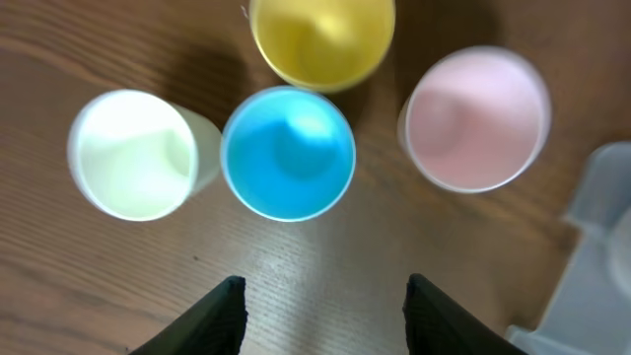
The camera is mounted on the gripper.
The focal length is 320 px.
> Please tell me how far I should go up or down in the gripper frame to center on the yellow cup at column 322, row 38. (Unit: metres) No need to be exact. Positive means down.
-0.06
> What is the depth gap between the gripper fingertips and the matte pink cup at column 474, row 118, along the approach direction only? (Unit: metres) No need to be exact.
0.16
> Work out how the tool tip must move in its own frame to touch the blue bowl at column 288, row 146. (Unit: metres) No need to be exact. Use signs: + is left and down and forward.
0.02, 0.02, 0.18
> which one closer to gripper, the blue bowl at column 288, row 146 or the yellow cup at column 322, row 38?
blue bowl
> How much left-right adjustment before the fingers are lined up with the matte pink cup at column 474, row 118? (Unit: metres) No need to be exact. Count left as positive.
-0.12
